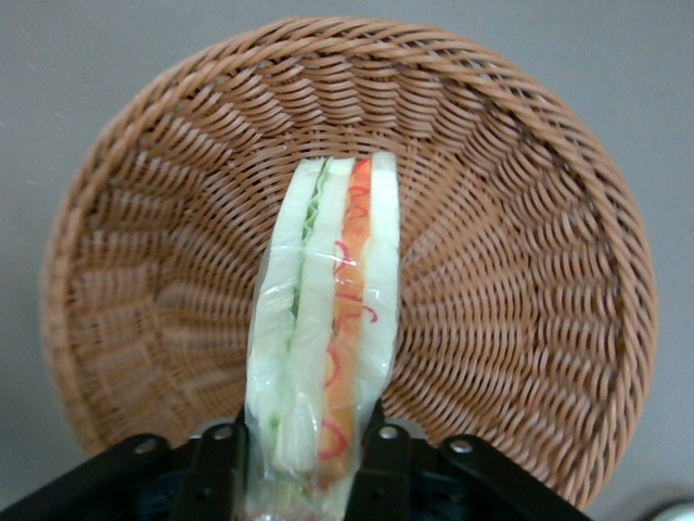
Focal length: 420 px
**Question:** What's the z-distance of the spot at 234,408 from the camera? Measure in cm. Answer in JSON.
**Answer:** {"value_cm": 25.4}

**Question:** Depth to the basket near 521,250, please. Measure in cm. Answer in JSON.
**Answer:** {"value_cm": 23.4}

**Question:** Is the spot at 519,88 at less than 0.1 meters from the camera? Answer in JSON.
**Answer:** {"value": false}

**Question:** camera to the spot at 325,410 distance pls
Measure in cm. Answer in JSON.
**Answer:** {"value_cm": 13.2}

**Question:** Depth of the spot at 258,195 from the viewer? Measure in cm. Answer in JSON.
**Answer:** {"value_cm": 23.5}

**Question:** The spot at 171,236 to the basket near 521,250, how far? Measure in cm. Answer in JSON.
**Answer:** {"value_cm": 19.8}

